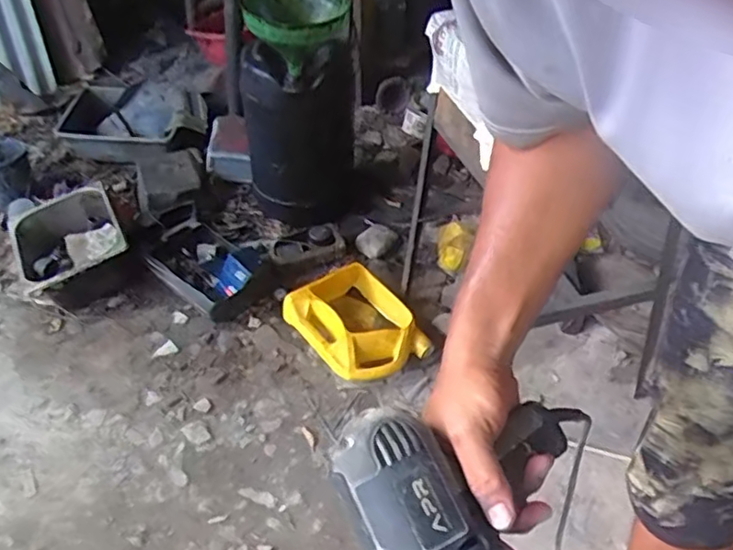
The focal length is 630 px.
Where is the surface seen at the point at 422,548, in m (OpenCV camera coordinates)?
(0.034, 0.164, 0.378)

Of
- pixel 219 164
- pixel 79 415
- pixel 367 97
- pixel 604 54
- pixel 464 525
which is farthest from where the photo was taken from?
pixel 367 97

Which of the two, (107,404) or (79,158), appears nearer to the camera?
(107,404)

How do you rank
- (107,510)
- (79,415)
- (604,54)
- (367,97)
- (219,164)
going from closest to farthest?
(604,54) < (107,510) < (79,415) < (219,164) < (367,97)

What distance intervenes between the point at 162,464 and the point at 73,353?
405mm

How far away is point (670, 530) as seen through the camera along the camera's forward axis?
2.338 feet

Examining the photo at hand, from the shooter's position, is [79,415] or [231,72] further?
[231,72]

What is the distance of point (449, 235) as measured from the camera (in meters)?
1.656

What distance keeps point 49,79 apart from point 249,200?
94.2 centimetres

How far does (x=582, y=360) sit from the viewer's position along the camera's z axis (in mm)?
1417

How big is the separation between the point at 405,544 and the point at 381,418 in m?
0.079

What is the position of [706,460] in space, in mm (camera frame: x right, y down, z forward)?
(346, 188, 637)

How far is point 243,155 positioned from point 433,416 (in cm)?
156.3

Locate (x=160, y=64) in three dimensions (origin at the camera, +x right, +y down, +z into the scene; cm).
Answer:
(-80.1, -81.7, 246.2)

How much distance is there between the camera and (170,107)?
207.6cm

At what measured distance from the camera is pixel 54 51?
212.5 cm

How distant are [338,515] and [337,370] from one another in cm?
29.6

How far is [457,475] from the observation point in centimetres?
41.4

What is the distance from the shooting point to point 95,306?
1543 mm

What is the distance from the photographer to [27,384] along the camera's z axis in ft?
4.775

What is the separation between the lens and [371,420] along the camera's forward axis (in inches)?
16.41

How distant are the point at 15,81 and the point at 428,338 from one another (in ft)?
5.498

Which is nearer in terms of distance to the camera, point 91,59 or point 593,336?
point 593,336
